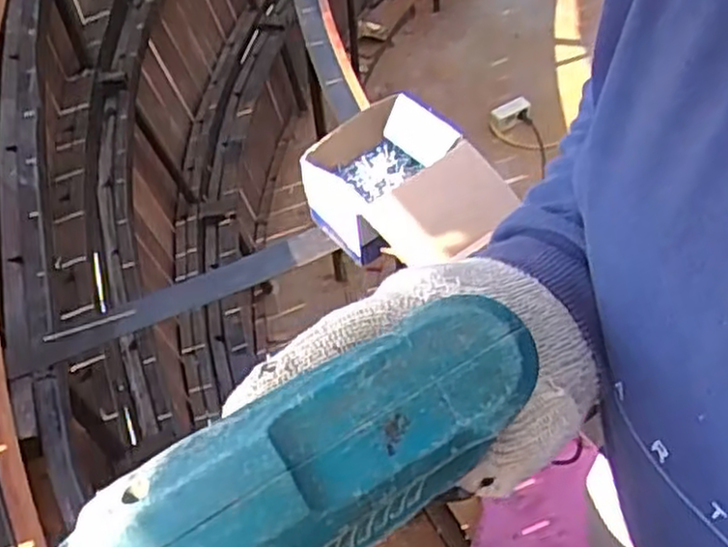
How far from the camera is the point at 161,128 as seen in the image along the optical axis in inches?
60.26

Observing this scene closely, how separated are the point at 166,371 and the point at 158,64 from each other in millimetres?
666

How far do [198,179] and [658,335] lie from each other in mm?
1347

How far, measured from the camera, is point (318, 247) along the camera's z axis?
0.718m

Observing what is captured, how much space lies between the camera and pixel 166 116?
60.94 inches

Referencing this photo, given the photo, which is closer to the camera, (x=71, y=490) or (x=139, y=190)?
(x=71, y=490)

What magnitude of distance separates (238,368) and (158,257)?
0.234 metres

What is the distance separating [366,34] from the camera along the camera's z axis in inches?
88.64

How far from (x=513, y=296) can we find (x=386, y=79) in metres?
1.978

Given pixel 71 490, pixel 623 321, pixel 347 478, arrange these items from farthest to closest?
1. pixel 71 490
2. pixel 623 321
3. pixel 347 478

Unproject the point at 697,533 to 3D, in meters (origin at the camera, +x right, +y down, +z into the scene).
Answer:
(0.131, 0.102, 0.299)

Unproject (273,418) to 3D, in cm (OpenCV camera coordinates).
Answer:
(-2.7, 4.4, 22.9)

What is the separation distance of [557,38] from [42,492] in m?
2.038

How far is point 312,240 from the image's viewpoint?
71.9cm

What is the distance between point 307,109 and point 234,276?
4.634 feet

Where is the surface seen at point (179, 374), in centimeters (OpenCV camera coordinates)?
(-30.0, 16.3, 123.2)

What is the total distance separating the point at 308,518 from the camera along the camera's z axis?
217 millimetres

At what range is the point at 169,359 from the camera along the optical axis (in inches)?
48.50

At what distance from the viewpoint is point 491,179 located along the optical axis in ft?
2.102

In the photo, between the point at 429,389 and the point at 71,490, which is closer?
the point at 429,389

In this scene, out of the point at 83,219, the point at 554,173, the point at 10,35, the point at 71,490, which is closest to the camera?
the point at 554,173

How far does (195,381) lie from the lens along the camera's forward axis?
48.85 inches

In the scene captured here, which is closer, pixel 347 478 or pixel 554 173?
pixel 347 478
